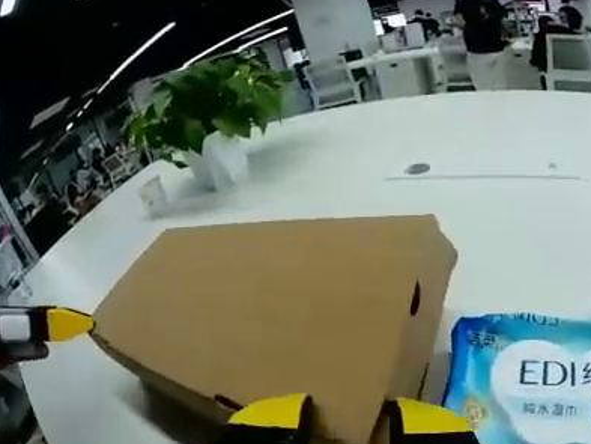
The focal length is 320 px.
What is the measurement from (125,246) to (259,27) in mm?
6121

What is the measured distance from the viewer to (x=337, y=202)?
18.35 inches

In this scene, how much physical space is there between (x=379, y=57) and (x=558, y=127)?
278.3cm

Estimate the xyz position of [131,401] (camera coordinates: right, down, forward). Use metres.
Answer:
(-0.184, 0.181, 0.268)

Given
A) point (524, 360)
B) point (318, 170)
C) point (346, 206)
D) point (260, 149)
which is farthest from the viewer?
point (260, 149)

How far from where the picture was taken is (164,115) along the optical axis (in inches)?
24.00

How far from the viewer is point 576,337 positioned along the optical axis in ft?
0.421

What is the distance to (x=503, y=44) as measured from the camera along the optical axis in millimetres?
1967

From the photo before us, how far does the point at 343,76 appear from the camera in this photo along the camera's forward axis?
303.3cm

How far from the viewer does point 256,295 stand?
0.589 feet

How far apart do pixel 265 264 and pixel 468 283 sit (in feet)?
0.587

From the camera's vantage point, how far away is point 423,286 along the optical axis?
14.9 centimetres

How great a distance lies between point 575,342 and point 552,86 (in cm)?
261.5

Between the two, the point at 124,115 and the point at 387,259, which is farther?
the point at 124,115

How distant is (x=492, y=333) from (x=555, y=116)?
63.4 cm

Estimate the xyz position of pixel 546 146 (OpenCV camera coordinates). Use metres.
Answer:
(0.410, -0.139, 0.401)

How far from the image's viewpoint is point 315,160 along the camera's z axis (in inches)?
26.12

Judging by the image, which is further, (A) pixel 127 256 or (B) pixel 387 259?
(A) pixel 127 256

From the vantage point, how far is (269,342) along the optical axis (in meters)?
0.149

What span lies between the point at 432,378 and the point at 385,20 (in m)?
6.323

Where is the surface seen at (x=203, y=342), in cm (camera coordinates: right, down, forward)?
(-5.4, 6.7, 16.8)

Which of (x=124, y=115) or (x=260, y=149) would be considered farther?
(x=124, y=115)

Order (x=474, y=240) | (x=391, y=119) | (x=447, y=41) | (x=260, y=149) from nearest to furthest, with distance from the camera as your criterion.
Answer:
(x=474, y=240)
(x=391, y=119)
(x=260, y=149)
(x=447, y=41)
